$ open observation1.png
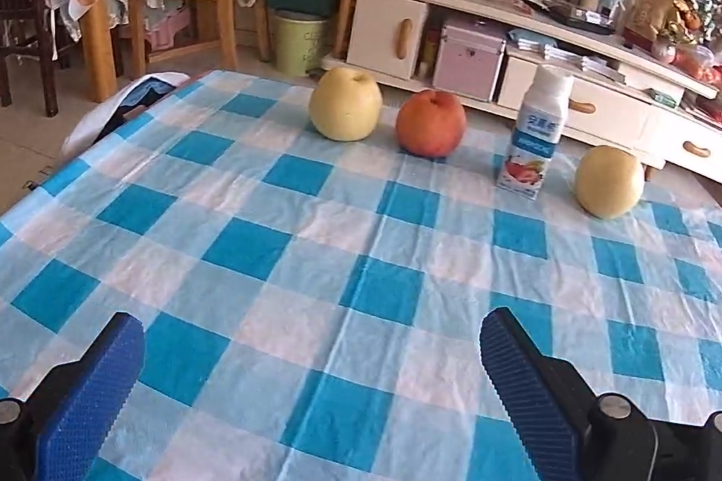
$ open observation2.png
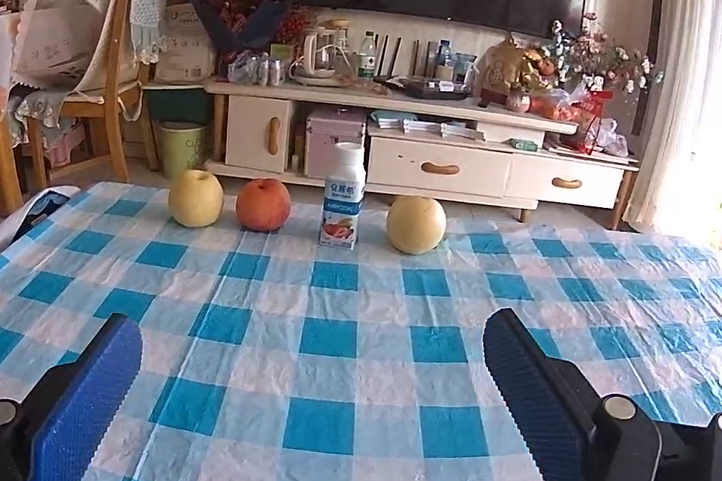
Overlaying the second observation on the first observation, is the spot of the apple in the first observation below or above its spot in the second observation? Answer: above
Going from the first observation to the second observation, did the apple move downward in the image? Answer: yes
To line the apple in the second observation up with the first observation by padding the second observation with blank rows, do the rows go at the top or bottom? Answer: bottom
